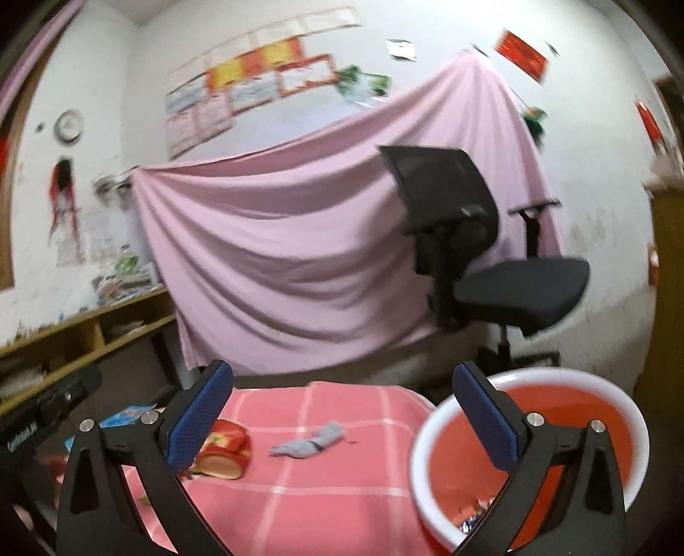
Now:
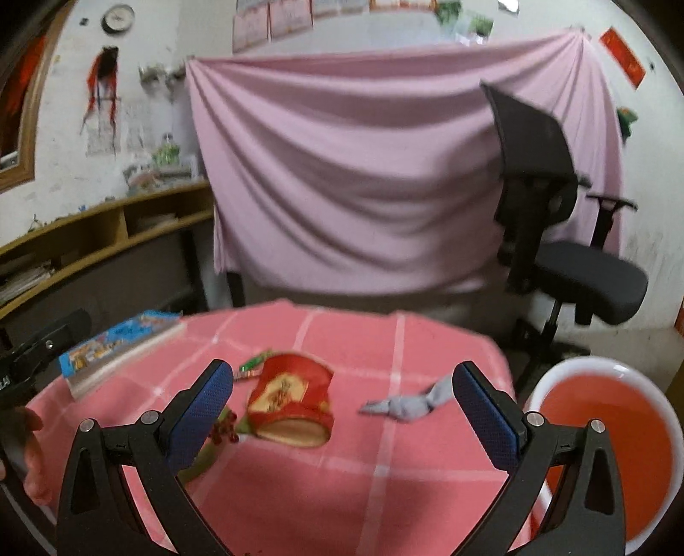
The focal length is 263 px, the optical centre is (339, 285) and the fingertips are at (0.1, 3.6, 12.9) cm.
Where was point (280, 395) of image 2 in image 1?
[211, 445]
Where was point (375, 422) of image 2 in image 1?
[279, 459]
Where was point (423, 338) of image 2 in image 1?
[324, 399]
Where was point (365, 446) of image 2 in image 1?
[270, 475]
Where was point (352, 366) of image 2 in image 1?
[268, 426]
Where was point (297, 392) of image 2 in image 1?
[223, 443]
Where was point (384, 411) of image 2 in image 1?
[282, 451]
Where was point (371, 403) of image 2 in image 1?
[274, 447]
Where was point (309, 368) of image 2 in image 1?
[231, 427]
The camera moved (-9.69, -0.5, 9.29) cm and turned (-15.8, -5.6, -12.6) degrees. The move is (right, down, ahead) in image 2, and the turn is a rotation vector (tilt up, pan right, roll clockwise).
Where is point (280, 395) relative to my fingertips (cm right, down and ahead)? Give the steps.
Match in image 1: (211, 445)
Lens distortion: too large to triangulate
Estimated depth ≈ 16.5 cm
Right of the camera ≈ -4.0 cm
Down from the camera ≈ 7.5 cm
Offset = (right, down, depth) - fingertips = (-4.0, 7.5, 16.5) - (0.1, 3.6, 12.9) = (-4.1, 3.9, 3.6) cm
Is that point where the fingertips would close? no
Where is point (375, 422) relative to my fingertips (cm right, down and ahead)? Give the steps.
Match in image 1: (279, 459)
Lens distortion: too large to triangulate
Estimated depth ≈ 18.1 cm
Right of the camera ≈ 2.8 cm
Down from the camera ≈ 10.5 cm
Offset = (right, down, depth) - fingertips = (2.8, 10.5, 18.1) - (0.1, 3.6, 12.9) = (2.7, 6.9, 5.2) cm
Is that point where the fingertips would close? no
